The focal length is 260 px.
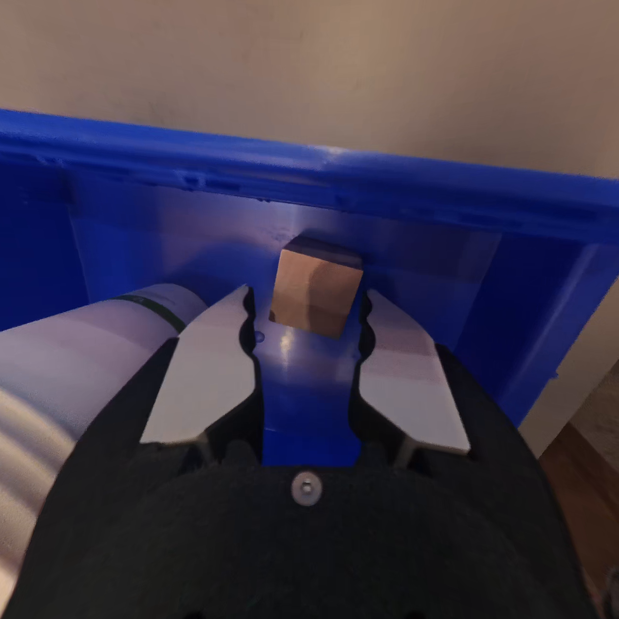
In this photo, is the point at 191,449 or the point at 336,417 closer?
the point at 191,449

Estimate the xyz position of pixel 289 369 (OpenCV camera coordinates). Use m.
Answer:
(-0.015, 0.045, 0.195)

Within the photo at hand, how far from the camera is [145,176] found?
97 millimetres

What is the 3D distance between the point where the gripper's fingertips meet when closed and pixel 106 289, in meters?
0.154

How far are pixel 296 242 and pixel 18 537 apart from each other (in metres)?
0.133

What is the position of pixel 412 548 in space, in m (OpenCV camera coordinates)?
(0.017, 0.039, 0.042)

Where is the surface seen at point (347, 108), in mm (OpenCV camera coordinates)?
(19, -99, 128)

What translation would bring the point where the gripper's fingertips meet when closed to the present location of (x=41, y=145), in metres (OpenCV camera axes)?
(-0.065, -0.030, -0.080)

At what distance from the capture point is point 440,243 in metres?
0.144

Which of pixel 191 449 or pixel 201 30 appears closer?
pixel 191 449

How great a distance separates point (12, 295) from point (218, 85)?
165 mm

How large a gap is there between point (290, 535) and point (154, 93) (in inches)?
7.70

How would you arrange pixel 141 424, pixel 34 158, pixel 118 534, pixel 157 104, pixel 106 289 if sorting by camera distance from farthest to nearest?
pixel 106 289 → pixel 157 104 → pixel 34 158 → pixel 141 424 → pixel 118 534

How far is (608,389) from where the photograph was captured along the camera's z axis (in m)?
0.947

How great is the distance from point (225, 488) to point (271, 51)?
0.569ft

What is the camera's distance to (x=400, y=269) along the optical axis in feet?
0.501

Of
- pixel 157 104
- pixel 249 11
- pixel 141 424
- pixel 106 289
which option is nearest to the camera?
pixel 141 424

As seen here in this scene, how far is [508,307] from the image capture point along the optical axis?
0.126 metres

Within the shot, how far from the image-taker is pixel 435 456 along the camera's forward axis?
5.9 centimetres

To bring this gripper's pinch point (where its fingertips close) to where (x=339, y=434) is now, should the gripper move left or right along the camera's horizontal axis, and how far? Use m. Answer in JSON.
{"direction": "right", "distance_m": 0.026}

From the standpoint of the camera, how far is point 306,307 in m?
0.128

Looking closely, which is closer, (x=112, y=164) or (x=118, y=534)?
(x=118, y=534)

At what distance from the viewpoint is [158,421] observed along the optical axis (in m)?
0.064

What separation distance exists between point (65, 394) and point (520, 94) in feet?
0.717

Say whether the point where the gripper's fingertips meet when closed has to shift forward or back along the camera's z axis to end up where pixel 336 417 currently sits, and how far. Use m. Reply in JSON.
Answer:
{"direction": "forward", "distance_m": 0.063}

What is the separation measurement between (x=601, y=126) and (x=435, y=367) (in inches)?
5.56

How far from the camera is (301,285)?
0.123 metres
